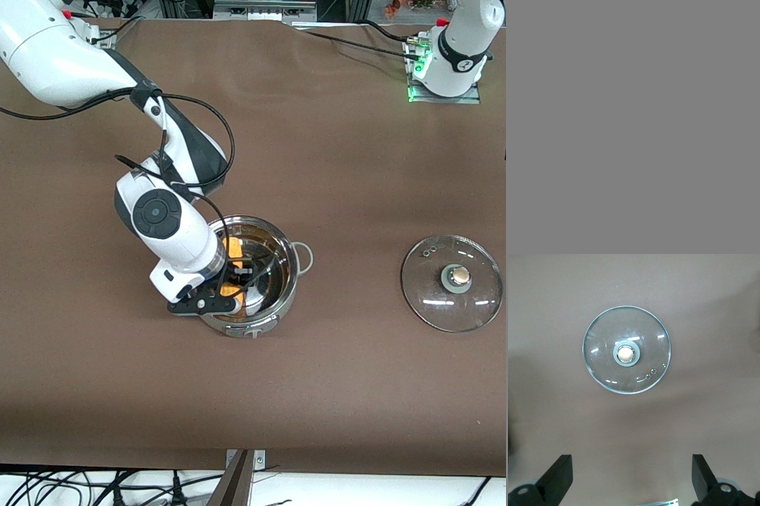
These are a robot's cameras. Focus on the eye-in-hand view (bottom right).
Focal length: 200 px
[request] What's the actual width across the lid @ (x=602, y=348) in mm?
[reply] 243 millimeters
